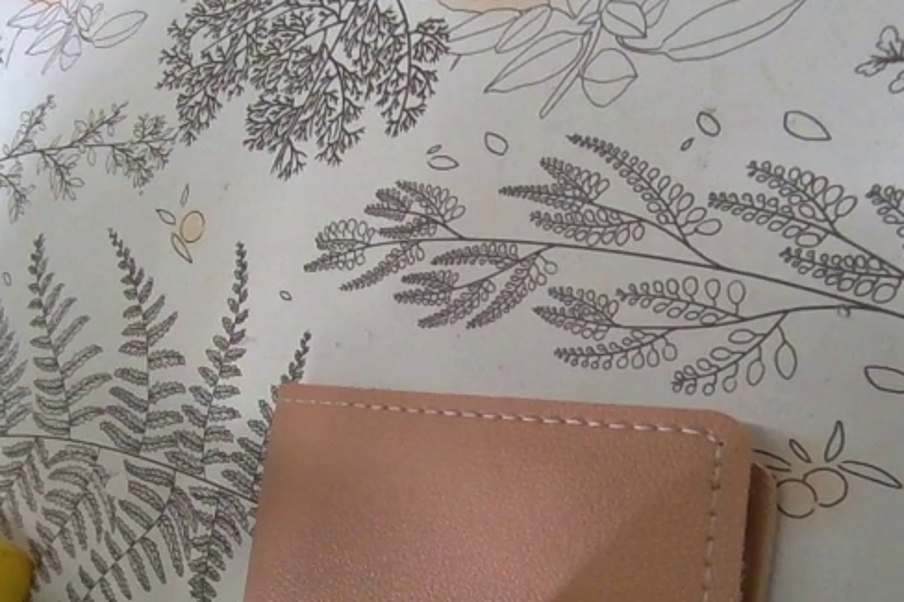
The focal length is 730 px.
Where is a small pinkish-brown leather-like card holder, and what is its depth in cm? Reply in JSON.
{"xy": [595, 530], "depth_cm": 9.2}
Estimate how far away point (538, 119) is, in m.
0.120
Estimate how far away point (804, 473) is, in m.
0.093
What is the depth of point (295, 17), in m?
0.152
